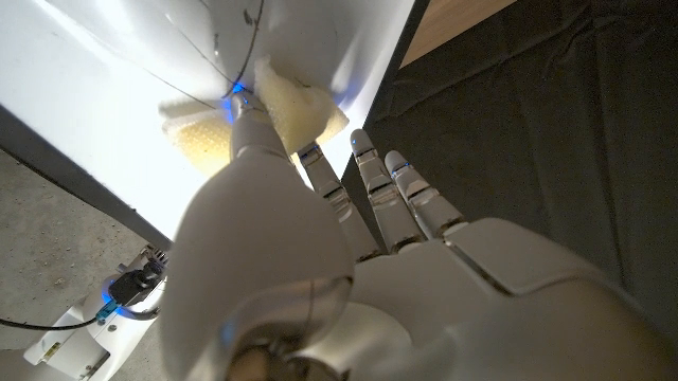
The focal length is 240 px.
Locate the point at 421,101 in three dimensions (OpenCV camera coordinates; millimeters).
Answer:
(215, -217, 580)

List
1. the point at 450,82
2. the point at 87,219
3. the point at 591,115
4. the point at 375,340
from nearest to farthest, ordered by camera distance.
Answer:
the point at 375,340, the point at 591,115, the point at 450,82, the point at 87,219

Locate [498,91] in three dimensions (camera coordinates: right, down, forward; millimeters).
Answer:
(314, -185, 450)

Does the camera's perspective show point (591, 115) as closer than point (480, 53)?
Yes

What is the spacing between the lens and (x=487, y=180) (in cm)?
51.2

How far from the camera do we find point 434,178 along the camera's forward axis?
2.017ft

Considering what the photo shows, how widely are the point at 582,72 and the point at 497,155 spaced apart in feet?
0.531

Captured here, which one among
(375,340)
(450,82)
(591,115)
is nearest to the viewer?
(375,340)

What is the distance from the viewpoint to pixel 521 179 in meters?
0.462

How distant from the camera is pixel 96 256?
26.24 inches

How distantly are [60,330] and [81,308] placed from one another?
0.017m

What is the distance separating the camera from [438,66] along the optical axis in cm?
52.5

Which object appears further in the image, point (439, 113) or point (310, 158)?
point (439, 113)

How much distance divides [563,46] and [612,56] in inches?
2.38

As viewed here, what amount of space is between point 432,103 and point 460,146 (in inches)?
4.52

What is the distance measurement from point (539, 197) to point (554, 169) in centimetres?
5.3

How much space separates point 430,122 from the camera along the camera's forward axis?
0.578 meters

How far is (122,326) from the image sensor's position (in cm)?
21.5

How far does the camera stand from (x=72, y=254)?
0.633 meters

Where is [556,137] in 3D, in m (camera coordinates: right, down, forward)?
(0.381, -0.094, 0.403)

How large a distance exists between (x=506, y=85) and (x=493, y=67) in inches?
1.62

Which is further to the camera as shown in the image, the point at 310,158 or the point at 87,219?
the point at 87,219

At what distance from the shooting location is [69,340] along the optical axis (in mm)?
203
